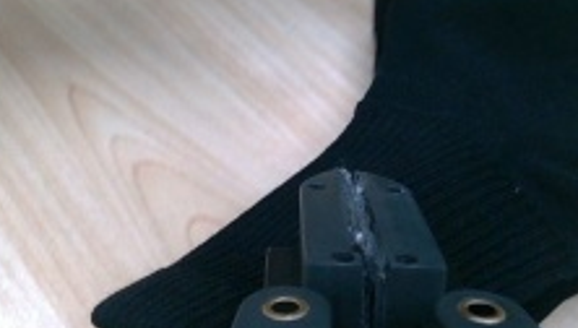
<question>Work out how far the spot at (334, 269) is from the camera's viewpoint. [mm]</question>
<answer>81 millimeters</answer>
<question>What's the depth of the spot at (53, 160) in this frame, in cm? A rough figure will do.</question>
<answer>19 centimeters</answer>
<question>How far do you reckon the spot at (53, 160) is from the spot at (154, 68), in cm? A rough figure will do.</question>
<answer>5 centimeters</answer>
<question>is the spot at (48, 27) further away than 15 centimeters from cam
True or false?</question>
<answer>True</answer>
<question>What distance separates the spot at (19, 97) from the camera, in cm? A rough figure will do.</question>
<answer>21 centimeters</answer>
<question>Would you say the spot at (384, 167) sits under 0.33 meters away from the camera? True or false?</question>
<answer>True</answer>
